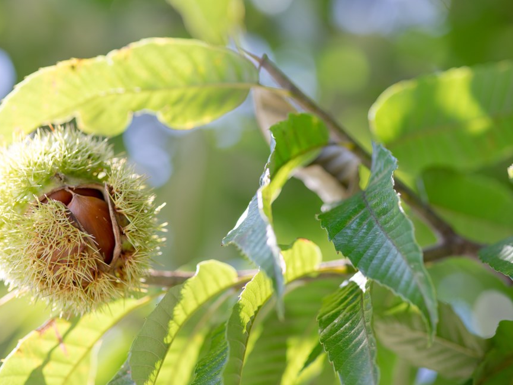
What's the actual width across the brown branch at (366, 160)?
0.5 centimeters
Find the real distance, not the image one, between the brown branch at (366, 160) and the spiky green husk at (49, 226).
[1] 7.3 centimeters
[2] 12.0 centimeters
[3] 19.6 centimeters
[2] 12.0 centimeters
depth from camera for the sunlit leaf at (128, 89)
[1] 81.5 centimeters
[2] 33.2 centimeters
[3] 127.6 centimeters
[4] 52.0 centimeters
[2] 33.2 centimeters
